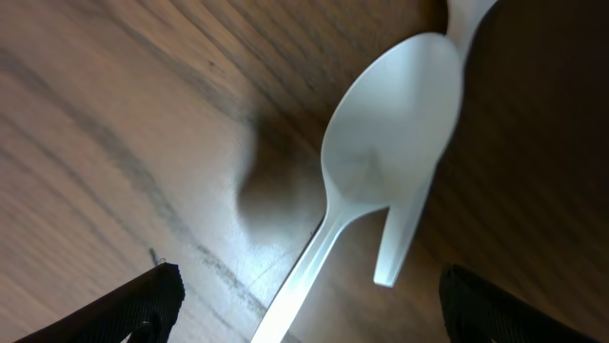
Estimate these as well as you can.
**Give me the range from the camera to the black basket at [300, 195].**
I can't see the black basket here.

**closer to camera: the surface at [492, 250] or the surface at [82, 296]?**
The surface at [492, 250].

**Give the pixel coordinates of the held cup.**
The camera can't see the held cup from here.

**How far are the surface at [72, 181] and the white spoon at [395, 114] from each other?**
It comes to 13.7cm.

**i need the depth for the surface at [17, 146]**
Estimated at 13.2cm.

